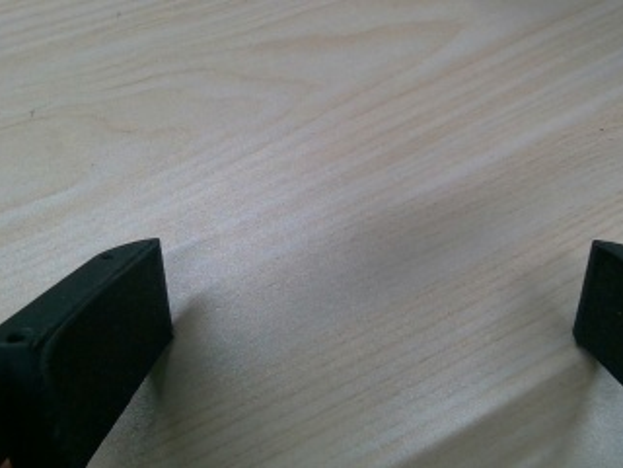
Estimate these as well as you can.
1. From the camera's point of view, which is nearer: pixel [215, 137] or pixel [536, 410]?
pixel [536, 410]
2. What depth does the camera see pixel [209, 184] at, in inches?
5.8
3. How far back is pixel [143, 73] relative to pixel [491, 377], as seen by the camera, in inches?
2.3
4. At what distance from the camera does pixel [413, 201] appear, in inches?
5.6
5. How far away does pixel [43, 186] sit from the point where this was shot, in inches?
5.9
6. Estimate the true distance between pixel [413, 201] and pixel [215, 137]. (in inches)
3.0
